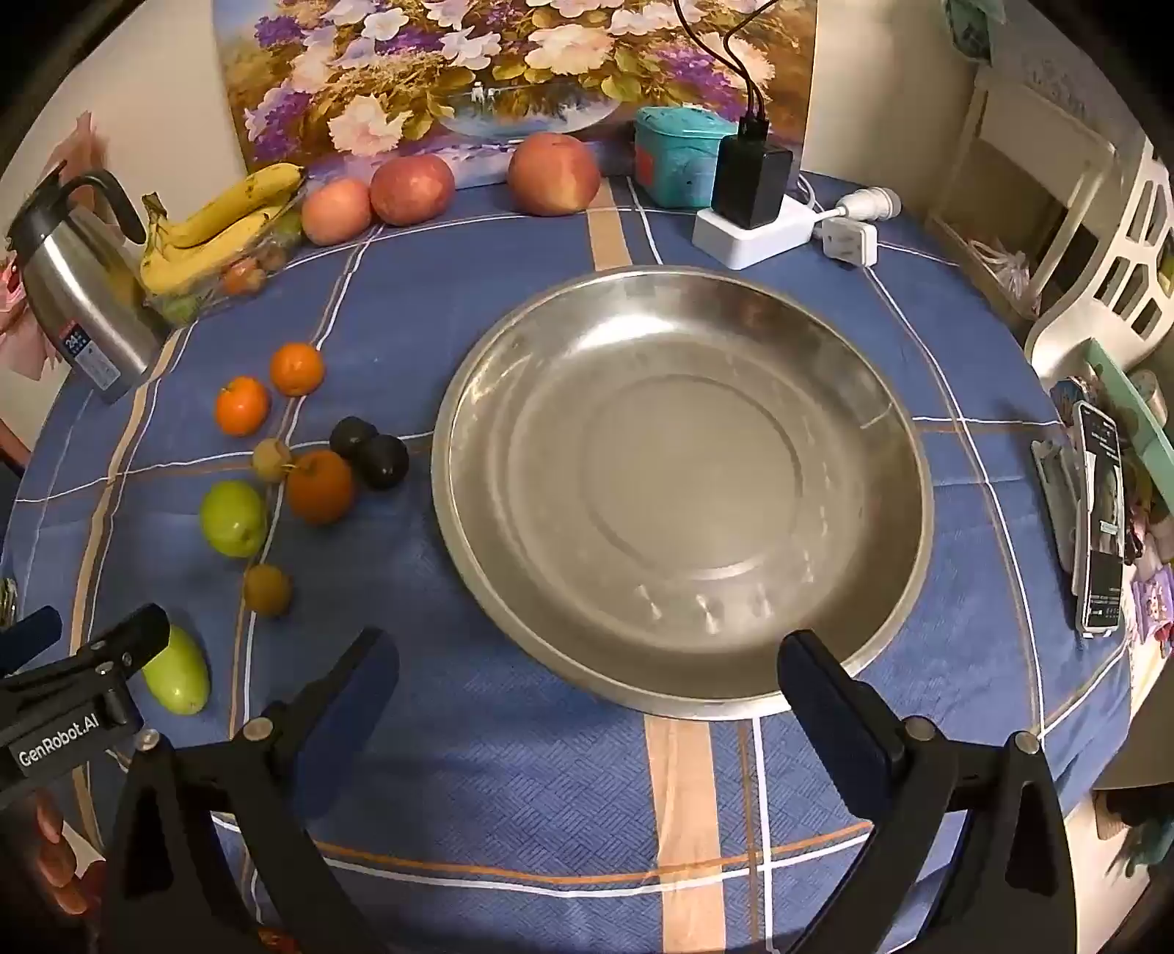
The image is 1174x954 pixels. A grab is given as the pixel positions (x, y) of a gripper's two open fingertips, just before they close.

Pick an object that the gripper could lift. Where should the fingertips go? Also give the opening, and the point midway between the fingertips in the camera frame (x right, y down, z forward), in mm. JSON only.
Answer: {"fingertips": [[279, 404], [324, 354]], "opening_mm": 44, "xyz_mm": [-180, -80, 236]}

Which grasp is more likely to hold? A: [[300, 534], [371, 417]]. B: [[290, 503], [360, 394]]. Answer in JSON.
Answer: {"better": "A", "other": "slips"}

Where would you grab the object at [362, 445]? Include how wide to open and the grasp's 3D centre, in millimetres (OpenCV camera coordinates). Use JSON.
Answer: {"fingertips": [[288, 532], [418, 429]], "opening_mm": 87, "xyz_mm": [-118, -12, 204]}

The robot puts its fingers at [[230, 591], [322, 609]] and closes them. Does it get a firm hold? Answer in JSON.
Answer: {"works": true}

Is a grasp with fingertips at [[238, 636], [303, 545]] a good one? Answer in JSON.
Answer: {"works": true}

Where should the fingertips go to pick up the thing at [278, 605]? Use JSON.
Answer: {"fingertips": [[258, 637], [288, 551]]}

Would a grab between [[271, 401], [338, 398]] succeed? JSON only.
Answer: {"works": false, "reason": "finger_hits_object"}

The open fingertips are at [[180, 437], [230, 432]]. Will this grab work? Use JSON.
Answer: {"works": false, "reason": "finger_hits_object"}

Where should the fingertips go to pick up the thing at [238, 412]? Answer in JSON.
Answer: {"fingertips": [[214, 462], [279, 368]]}

